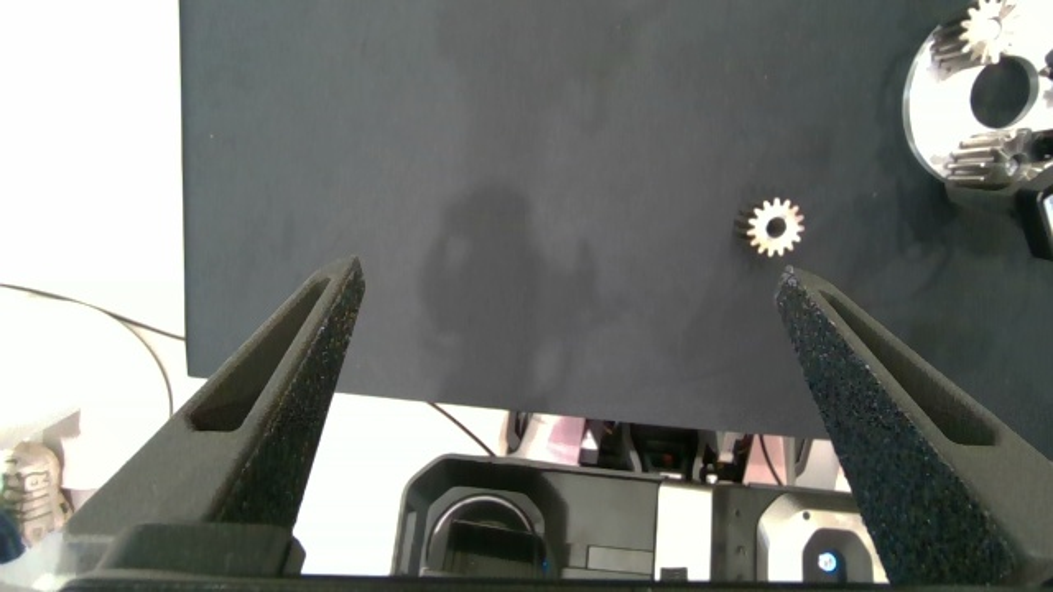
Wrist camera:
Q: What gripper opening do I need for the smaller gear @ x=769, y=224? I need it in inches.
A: 1.6 inches
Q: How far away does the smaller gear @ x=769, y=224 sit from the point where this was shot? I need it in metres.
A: 0.397 metres
